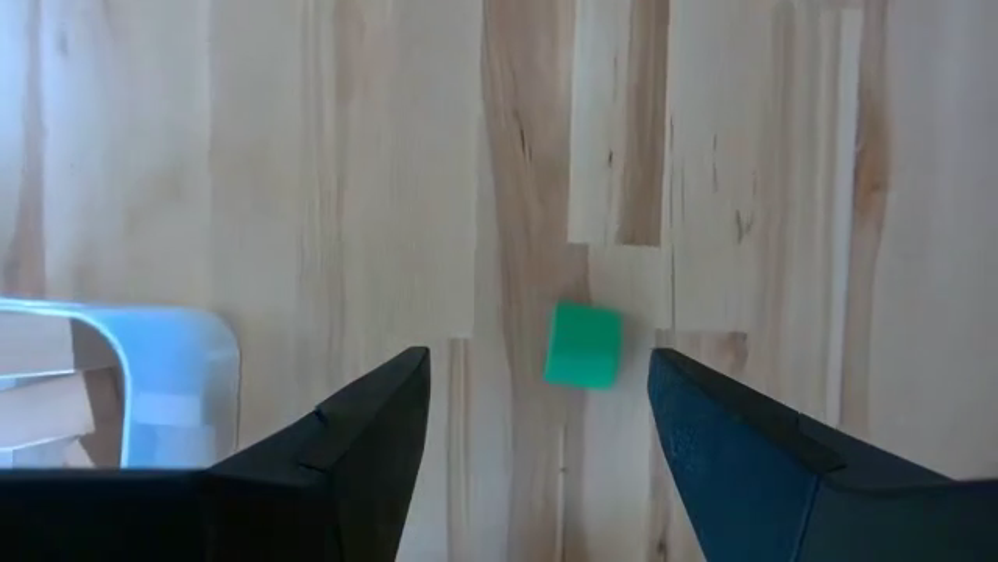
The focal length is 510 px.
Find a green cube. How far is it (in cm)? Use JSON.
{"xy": [582, 344], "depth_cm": 23.0}
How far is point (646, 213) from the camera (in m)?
0.242
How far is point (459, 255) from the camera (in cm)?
24.8
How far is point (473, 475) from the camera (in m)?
0.252
